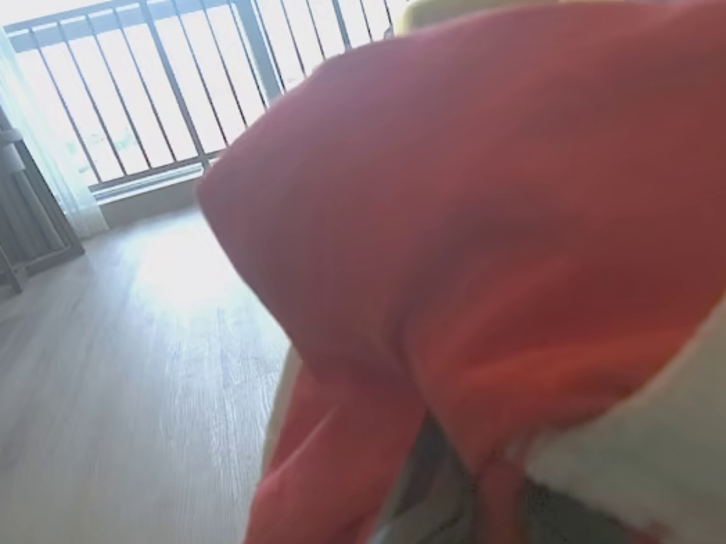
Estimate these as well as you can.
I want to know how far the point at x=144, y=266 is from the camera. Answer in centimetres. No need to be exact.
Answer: That's 267 cm.
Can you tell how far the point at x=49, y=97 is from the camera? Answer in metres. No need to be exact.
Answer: Roughly 3.43 m.
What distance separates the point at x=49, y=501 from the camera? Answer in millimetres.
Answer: About 1297 mm.
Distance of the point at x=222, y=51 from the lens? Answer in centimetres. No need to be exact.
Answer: 356 cm or so.
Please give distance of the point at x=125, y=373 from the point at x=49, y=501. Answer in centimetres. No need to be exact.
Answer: Roughly 50 cm.
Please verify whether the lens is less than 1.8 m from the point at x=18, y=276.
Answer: No
